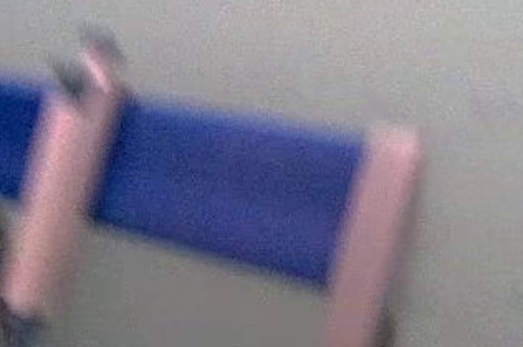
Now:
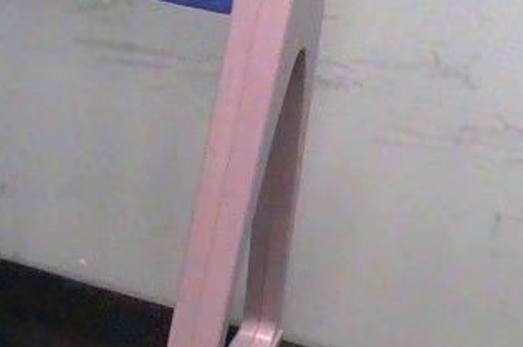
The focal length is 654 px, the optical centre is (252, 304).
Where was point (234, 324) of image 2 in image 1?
out of view
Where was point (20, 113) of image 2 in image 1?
[151, 312]
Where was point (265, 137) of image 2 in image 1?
out of view
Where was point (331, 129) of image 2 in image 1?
[421, 346]
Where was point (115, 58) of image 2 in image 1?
[233, 275]
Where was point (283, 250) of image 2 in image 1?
out of view
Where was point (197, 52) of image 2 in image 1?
hidden
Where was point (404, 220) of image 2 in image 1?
out of view
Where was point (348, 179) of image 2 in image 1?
out of view
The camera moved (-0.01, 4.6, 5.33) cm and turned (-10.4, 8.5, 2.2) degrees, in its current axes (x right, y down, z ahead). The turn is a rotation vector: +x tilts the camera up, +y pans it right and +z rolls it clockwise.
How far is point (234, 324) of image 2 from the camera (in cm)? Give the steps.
Same point in image 1: out of view, so can't triangulate
Depth by eye ~ 43.9 cm
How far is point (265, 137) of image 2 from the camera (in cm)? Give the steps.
Same point in image 1: out of view, so can't triangulate
Depth by eye ~ 24.0 cm
